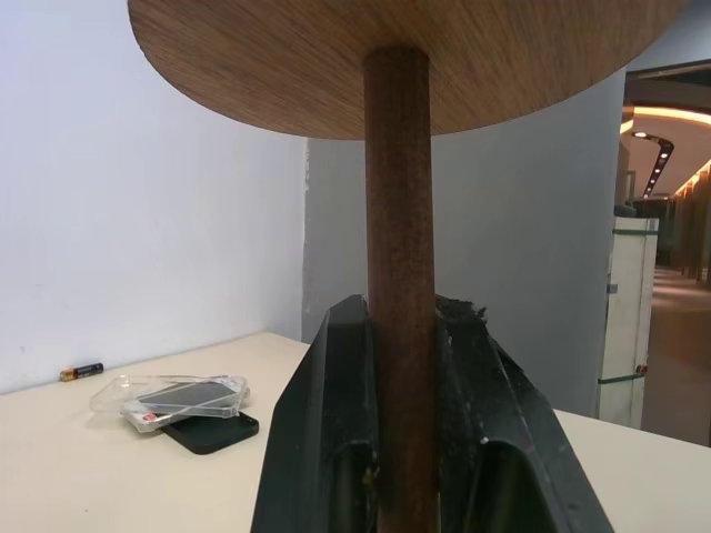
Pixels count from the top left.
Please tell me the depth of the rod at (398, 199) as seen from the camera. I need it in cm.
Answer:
Depth: 8.0 cm.
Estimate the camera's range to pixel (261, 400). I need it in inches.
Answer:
It's 20.8 in away.
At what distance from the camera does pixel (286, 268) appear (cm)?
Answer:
Roughly 87.8 cm.
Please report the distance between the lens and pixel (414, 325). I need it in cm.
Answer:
I'd say 7.7 cm.
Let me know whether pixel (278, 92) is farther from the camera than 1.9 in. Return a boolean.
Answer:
True
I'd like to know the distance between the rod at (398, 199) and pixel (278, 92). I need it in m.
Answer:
They're about 0.049 m apart.
